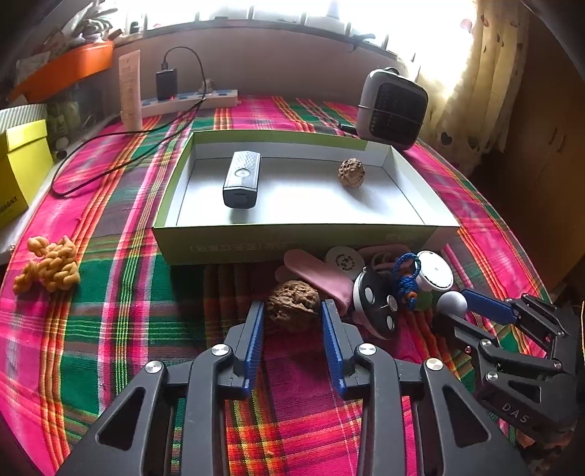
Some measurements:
**Question:** Would you say the surface at 332,342 sits under 10 centimetres away from the camera? (Y/N)
**Answer:** Y

**Question:** Find the depth of the surface at 446,362. Answer in cm. Reply in plain English.
**Answer:** I'd estimate 11.8 centimetres.

**Question:** Order the surface at 388,268 and the surface at 268,398 by distance to the camera: which is closest? Reply in plain English.
**Answer:** The nearer one is the surface at 268,398.

**Question:** camera to the surface at 183,385 distance pls
Answer in cm. Reply in plain English.
**Answer:** It's roughly 6.1 centimetres from the lens.

**Question:** What depth would a depth sensor at the camera report for the surface at 123,264? Answer in cm. Reply in plain English.
**Answer:** Roughly 13.1 centimetres.

**Question:** dist the surface at 183,385 to the surface at 332,342? Answer in cm. Reply in plain English.
**Answer:** I get 6.0 centimetres.

**Question:** What's the distance from my viewpoint to the surface at 342,389? Answer in cm. Reply in plain English.
**Answer:** Around 6.4 centimetres.

**Question:** Please give distance of the surface at 388,268 from the surface at 342,389. Answer in cm. Reply in plain English.
**Answer:** ~9.9 centimetres

